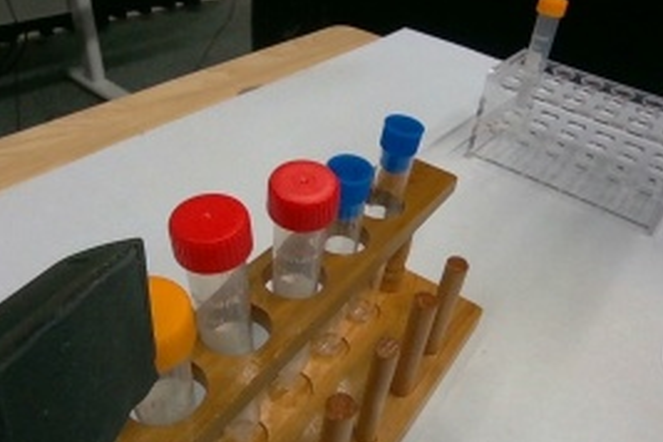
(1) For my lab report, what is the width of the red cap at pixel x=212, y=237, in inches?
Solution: around 0.7 inches
